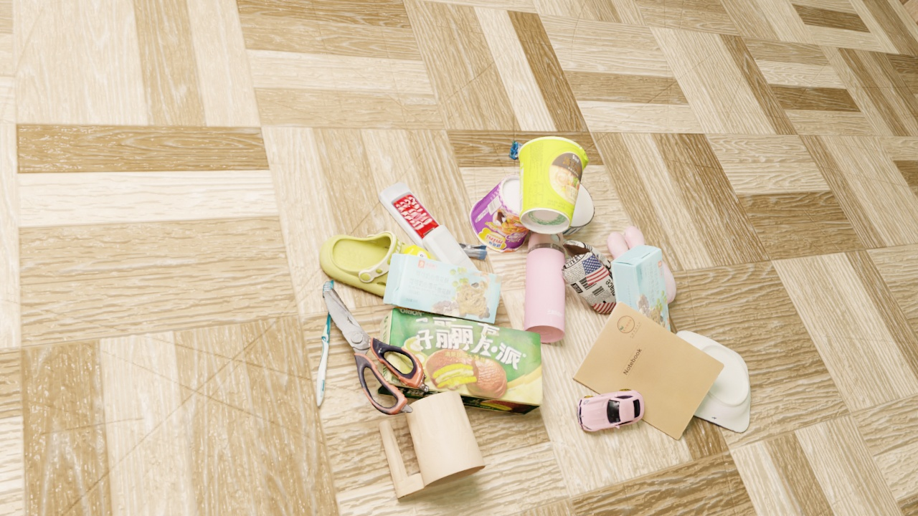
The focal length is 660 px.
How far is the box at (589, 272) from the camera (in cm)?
110.0
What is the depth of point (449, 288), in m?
0.939
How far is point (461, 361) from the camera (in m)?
0.926
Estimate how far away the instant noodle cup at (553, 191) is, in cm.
103.2
